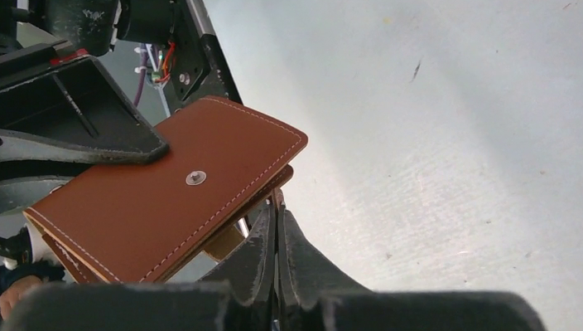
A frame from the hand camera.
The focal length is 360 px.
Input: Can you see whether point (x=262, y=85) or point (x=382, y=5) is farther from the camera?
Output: Point (x=262, y=85)
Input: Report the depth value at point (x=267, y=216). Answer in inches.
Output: 5.0 in
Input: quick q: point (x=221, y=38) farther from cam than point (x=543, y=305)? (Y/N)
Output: Y
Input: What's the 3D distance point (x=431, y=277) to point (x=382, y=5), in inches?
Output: 7.6 in
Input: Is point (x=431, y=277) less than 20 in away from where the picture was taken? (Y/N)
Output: Y
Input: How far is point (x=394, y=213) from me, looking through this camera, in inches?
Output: 10.3 in
